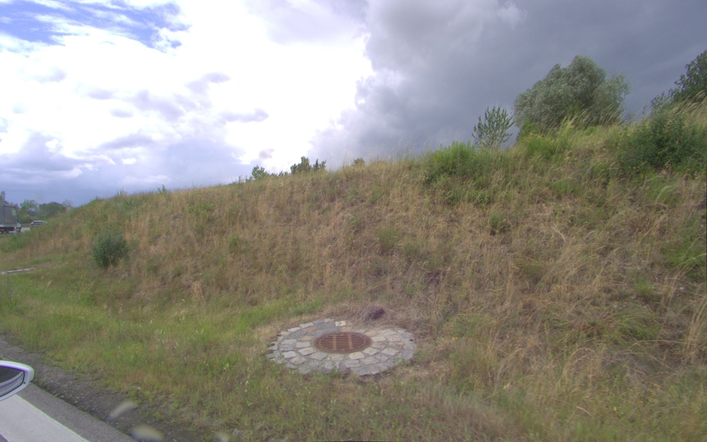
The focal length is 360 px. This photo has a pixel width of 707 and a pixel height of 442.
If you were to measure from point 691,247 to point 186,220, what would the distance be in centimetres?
1369

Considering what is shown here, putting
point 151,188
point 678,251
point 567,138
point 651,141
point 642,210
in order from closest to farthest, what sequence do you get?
point 678,251
point 642,210
point 651,141
point 567,138
point 151,188

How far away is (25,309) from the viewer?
6.75m

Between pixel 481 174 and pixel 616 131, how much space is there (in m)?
2.96

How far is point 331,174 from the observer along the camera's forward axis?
37.1 feet

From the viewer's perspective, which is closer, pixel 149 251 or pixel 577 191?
pixel 577 191

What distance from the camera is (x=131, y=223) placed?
15238 mm

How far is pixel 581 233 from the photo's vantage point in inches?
242

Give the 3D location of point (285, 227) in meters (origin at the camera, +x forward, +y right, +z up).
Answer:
(9.89, -1.88, 0.00)

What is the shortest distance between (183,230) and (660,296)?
499 inches

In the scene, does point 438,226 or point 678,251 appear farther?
point 438,226

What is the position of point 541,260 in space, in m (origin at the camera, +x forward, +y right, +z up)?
(6.03, 3.13, -0.52)

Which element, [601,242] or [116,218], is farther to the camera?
[116,218]

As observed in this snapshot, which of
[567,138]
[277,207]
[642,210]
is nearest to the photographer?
[642,210]

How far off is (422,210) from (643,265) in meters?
4.18

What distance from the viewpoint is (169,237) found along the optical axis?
12.7 meters

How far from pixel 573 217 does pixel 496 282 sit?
207cm

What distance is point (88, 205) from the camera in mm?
23038

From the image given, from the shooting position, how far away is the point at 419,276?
6580 millimetres

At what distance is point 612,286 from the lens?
17.2ft

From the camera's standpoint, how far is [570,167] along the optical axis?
7869mm

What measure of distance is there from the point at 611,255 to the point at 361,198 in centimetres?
586

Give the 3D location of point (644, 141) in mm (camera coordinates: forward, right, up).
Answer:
(7358, 5918, 1687)
